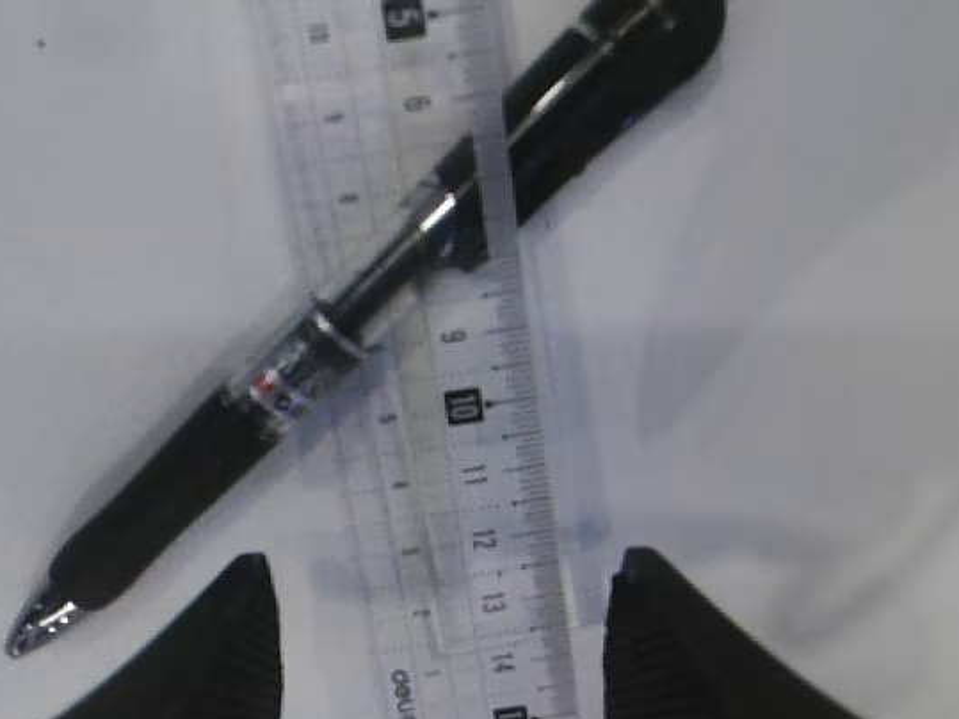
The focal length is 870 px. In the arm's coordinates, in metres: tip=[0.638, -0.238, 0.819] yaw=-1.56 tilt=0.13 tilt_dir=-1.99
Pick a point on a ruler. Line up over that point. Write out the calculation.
Ruler: pixel (383, 80)
Going straight down, the gripper lands at: (432, 541)
Offset right in the image ~ -0.004 m
Offset up in the image ~ 0.061 m
Image right, in the arm's axes = (cos(yaw), sin(yaw)) = (cos(-1.56), sin(-1.56)) = (0.011, -1.000)
Image up, in the arm's axes = (-sin(yaw), cos(yaw)) = (1.000, 0.011)
Move = offset right * image right + offset up * image up = -0.004 * (0.011, -1.000) + 0.061 * (1.000, 0.011) = (0.061, 0.005) m
Target = tip + move = (0.638, -0.238) + (0.061, 0.005) = (0.699, -0.233) m
Length of the move = sqrt(0.061**2 + 0.005**2) = 0.061 m
Lined up before moving (within 0.02 m)? 0.061 >= 0.02, so no
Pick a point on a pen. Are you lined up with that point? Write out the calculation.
Pen: pixel (628, 52)
Going straight down, the gripper lands at: (432, 541)
Offset right in the image ~ 0.027 m
Offset up in the image ~ 0.066 m
Image right, in the arm's axes = (cos(yaw), sin(yaw)) = (cos(-1.56), sin(-1.56)) = (0.011, -1.000)
Image up, in the arm's axes = (-sin(yaw), cos(yaw)) = (1.000, 0.011)
Move = offset right * image right + offset up * image up = 0.027 * (0.011, -1.000) + 0.066 * (1.000, 0.011) = (0.066, -0.026) m
Target = tip + move = (0.638, -0.238) + (0.066, -0.026) = (0.704, -0.264) m
Length of the move = sqrt(0.066**2 + (-0.026)**2) = 0.071 m
Lined up (within 0.02 m)? 0.071 >= 0.02, so no
